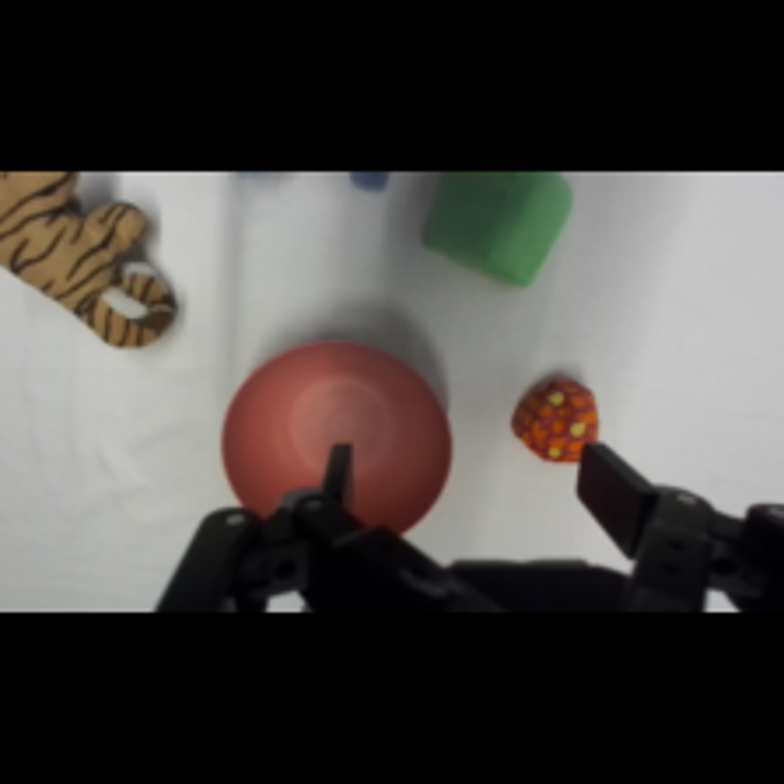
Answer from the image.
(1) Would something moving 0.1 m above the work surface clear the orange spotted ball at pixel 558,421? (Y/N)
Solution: Y
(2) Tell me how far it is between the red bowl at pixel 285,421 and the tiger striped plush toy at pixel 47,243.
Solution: around 0.200 m
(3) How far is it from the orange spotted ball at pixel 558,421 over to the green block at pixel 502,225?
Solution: around 0.152 m
